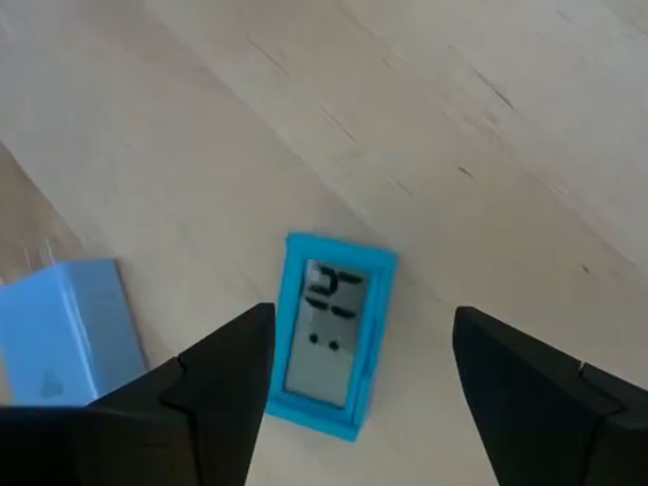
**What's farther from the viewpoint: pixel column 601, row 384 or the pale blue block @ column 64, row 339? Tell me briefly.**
Farther: the pale blue block @ column 64, row 339

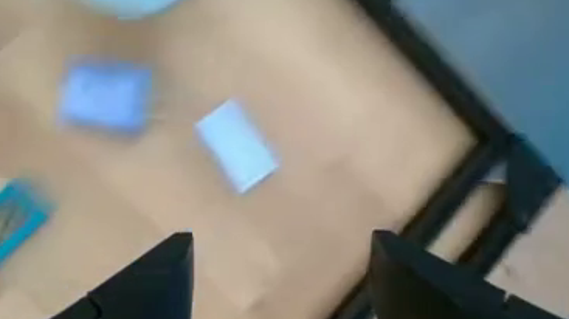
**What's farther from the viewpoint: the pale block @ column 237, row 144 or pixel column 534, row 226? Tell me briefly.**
Farther: pixel column 534, row 226

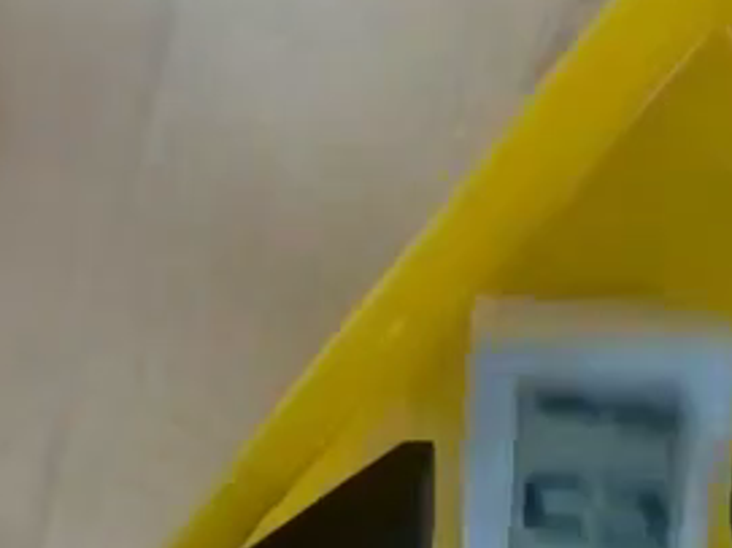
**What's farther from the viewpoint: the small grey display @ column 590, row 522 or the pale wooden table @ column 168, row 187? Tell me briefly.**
Farther: the pale wooden table

